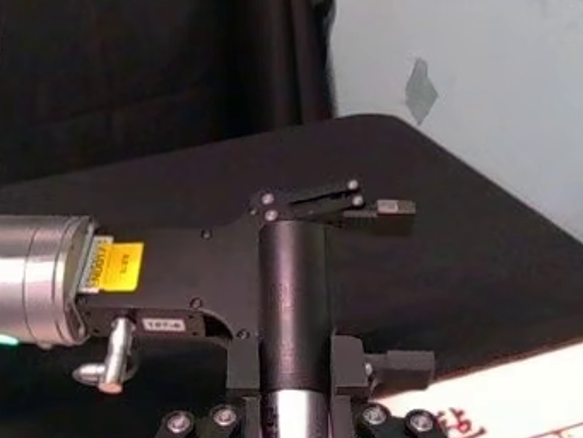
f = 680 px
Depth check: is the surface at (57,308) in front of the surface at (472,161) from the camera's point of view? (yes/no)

Yes.

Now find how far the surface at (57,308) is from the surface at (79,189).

17.0 inches.

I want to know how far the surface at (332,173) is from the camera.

26.1 inches.

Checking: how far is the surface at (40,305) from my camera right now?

11.0 inches.

